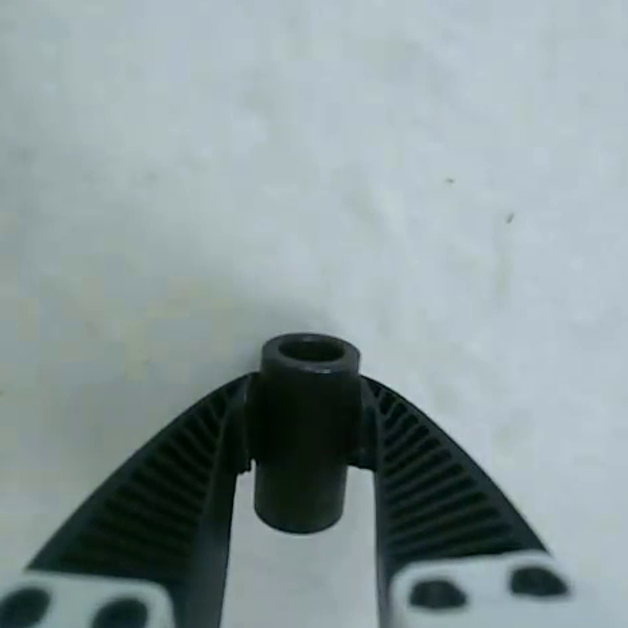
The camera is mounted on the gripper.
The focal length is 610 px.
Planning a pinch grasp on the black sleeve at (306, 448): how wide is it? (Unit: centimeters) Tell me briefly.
I'd estimate 2.4cm.

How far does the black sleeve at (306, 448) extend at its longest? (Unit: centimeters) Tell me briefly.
I'd guess 4.1cm.

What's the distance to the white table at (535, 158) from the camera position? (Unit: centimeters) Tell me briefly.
It's 12.0cm away.

